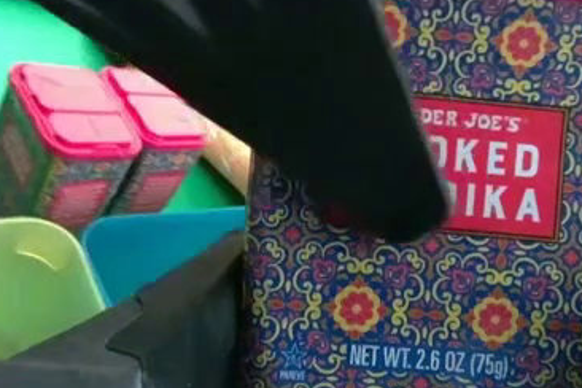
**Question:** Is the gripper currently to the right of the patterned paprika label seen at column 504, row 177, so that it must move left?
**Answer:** no

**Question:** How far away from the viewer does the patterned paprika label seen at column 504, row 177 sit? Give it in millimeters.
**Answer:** 79

